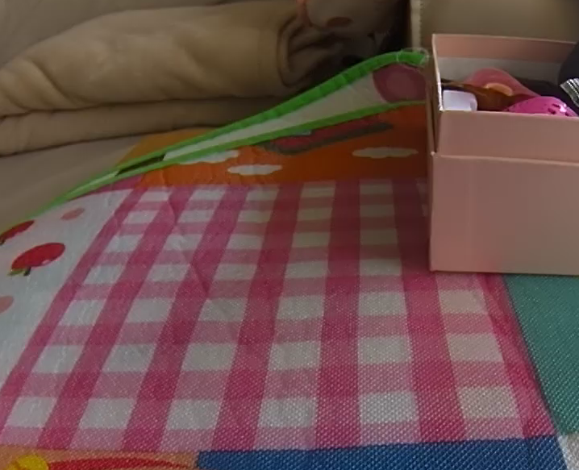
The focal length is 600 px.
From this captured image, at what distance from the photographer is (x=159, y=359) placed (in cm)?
21.2

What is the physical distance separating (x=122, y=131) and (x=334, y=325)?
1.768 feet

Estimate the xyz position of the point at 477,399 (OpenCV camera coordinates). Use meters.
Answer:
(0.058, 0.051, 0.176)

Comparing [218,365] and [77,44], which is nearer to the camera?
[218,365]

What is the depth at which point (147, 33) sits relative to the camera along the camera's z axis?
68.5cm

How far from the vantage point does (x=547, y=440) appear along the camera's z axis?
156 millimetres

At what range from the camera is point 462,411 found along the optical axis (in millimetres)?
172

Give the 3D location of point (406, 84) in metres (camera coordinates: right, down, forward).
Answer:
(0.084, -0.115, 0.441)

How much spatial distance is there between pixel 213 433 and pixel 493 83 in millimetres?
237

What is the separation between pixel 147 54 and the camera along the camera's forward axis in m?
0.653

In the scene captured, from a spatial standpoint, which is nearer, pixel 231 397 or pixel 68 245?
pixel 231 397

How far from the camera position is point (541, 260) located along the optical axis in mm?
228

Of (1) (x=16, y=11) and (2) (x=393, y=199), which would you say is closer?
(2) (x=393, y=199)

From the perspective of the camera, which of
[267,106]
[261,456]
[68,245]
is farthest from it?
[267,106]

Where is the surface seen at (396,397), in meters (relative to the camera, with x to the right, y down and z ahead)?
(0.033, 0.050, 0.181)

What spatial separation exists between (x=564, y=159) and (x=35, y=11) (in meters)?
1.117

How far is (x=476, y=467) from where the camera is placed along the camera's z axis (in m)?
0.152

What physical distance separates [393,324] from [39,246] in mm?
197

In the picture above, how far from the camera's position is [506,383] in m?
0.180

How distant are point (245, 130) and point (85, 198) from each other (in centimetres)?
12.9

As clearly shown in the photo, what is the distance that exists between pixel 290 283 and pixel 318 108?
0.225m

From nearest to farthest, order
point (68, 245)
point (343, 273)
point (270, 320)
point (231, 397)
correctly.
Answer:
point (231, 397), point (270, 320), point (343, 273), point (68, 245)

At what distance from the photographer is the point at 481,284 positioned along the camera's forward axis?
23.3 centimetres
